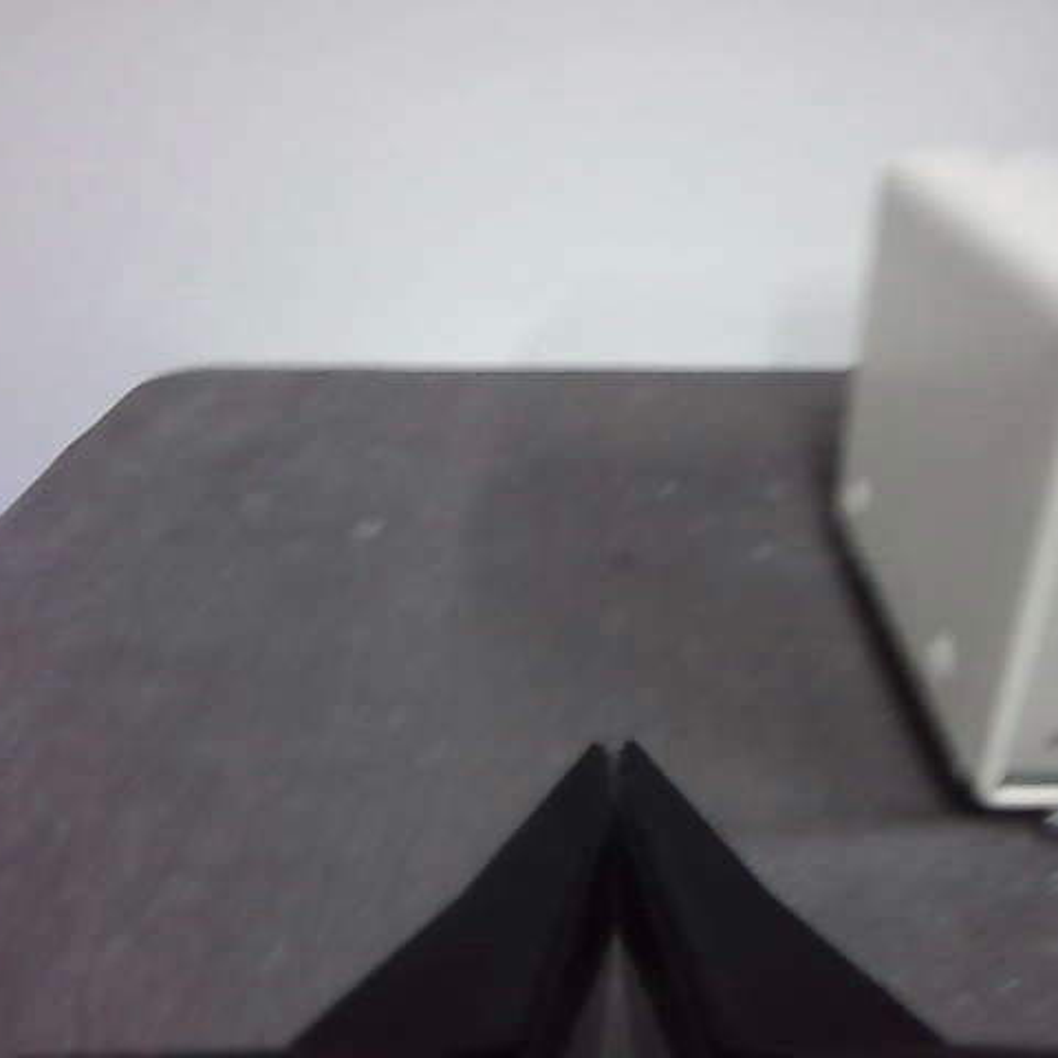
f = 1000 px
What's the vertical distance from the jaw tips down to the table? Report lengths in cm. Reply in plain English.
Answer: I'd estimate 19.1 cm.
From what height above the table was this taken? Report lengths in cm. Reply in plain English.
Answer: The camera is at 27.9 cm.
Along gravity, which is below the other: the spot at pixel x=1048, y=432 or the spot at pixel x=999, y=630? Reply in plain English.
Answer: The spot at pixel x=999, y=630 is lower.
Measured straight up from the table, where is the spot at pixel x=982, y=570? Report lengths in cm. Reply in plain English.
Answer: Its height is 10.3 cm.
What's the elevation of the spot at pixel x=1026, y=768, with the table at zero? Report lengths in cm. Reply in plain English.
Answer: It's 3.8 cm up.
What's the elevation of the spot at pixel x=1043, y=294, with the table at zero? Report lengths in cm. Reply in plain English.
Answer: It's 19.5 cm up.
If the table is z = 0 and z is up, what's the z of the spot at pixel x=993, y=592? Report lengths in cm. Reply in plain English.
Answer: It's 10.1 cm up.
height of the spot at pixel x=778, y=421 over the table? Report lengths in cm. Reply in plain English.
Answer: Its height is 0.0 cm.
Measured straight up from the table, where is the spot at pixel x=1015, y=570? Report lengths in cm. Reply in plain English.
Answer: Its height is 11.6 cm.
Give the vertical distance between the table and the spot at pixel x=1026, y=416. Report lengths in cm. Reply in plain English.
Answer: Its height is 16.1 cm.
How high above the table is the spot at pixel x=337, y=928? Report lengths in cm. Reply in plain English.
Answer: Its height is 0.0 cm.
